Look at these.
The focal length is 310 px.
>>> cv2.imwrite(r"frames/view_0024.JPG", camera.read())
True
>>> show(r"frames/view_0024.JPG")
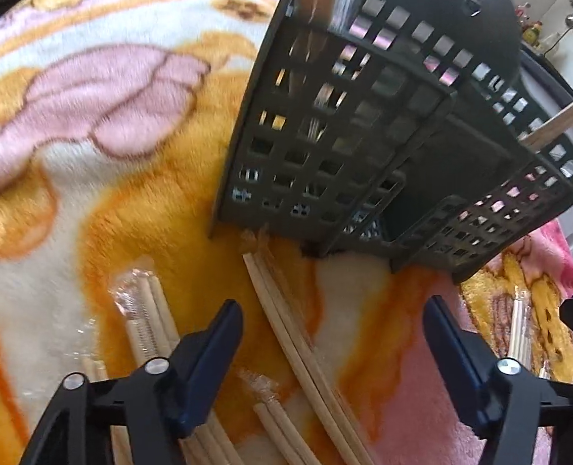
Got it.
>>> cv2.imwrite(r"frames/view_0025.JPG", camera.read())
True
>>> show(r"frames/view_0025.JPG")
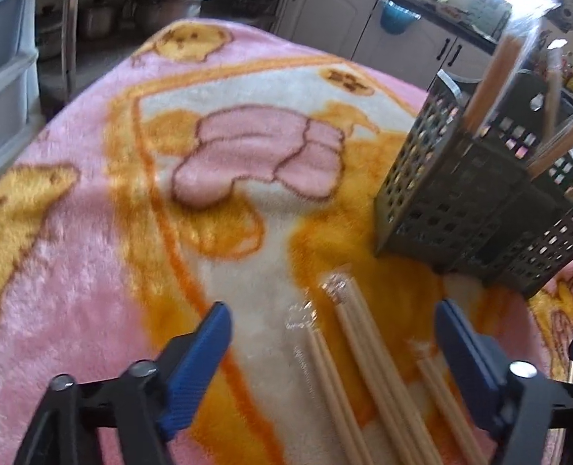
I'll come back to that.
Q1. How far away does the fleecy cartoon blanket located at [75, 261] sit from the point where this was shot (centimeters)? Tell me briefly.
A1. Roughly 15.3 centimetres from the viewpoint.

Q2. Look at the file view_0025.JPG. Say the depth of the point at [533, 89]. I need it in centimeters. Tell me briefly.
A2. Around 16.3 centimetres.

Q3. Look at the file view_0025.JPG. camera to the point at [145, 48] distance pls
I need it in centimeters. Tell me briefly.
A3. 35.0 centimetres or so.

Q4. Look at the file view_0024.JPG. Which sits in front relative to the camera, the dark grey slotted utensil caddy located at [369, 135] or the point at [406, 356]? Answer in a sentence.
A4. The dark grey slotted utensil caddy located at [369, 135] is closest.

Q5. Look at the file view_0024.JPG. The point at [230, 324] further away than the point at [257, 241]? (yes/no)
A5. no

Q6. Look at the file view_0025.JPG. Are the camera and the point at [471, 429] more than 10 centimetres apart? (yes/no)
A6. yes

